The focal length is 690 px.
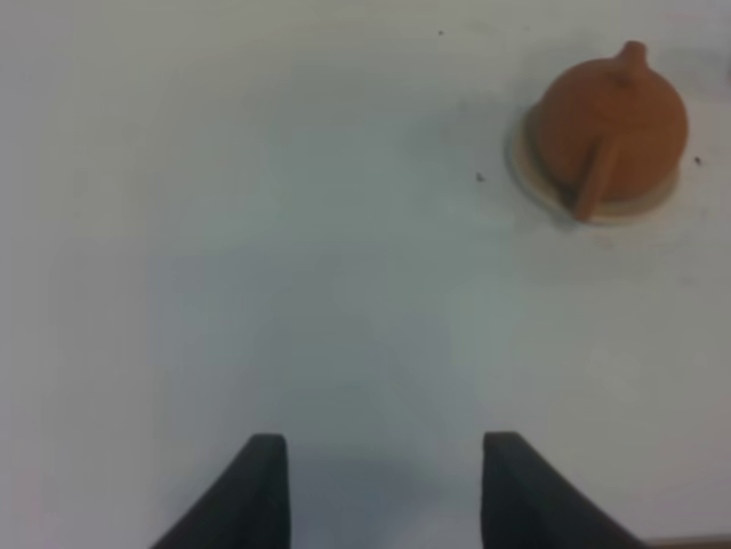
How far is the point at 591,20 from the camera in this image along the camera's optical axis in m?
0.589

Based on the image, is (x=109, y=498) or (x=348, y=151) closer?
(x=109, y=498)

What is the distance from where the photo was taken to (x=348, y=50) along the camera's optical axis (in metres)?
0.547

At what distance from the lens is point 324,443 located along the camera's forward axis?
0.387 meters

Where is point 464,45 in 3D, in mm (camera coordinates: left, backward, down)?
(-81, -561, -182)

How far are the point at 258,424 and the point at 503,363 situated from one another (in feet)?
0.484

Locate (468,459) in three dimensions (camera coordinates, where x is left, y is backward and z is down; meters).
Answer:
(-0.058, -0.386, 0.104)

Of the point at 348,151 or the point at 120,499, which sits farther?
the point at 348,151

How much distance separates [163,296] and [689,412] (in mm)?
316

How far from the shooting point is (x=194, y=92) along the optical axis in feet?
1.673

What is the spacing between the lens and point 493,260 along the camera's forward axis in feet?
1.477

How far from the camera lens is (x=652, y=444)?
1.295 feet

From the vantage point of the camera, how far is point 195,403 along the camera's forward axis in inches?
15.29

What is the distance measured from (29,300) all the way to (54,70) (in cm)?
19.0

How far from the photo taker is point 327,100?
517mm

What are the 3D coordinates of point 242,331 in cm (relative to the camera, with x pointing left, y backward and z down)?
(7.2, -41.5, 3.6)

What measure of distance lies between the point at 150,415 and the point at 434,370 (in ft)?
0.533

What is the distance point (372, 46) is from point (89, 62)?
0.700ft

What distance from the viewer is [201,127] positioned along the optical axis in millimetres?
494

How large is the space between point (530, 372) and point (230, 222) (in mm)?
211
